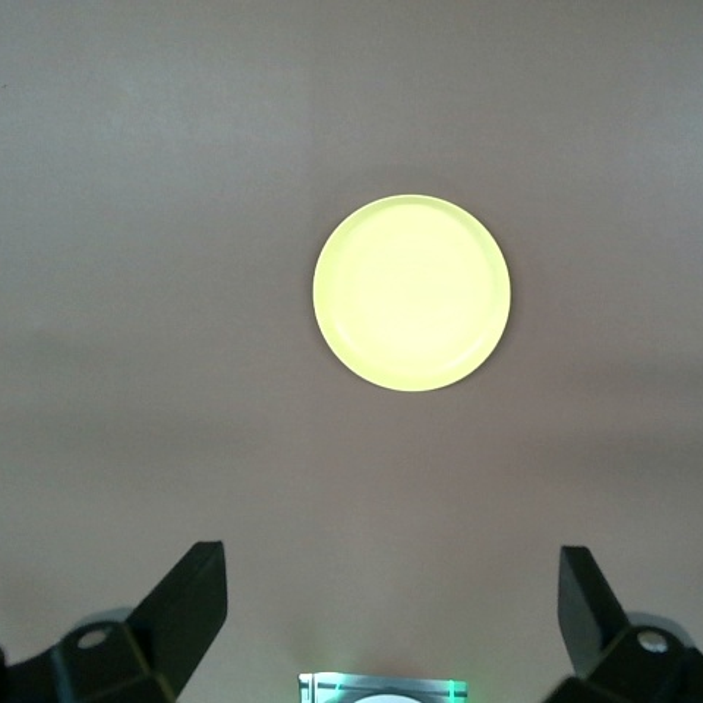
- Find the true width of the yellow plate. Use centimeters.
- 18.6 cm
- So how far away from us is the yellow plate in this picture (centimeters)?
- 54.6 cm
